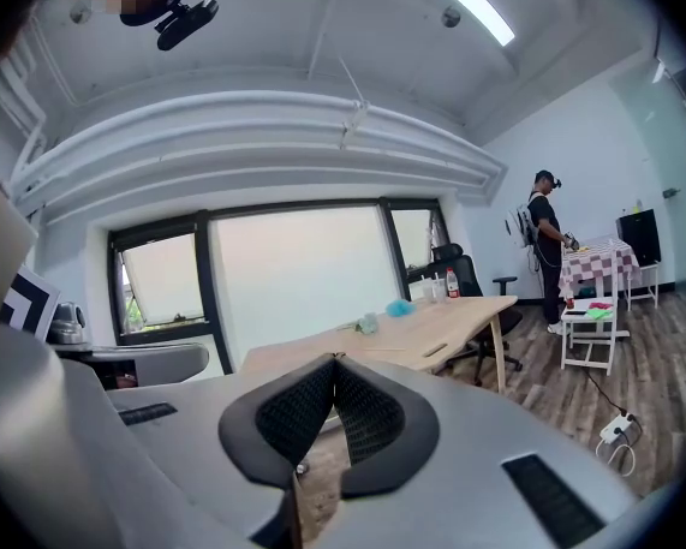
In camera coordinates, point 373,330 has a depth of 92 cm.
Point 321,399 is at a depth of 9 cm.
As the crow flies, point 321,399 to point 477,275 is 242 cm.
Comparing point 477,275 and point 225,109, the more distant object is point 477,275.
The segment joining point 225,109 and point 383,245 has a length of 166 cm.
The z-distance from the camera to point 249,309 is 129 cm.
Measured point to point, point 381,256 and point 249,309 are 129 cm apart.
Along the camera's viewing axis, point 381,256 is 179 cm out.
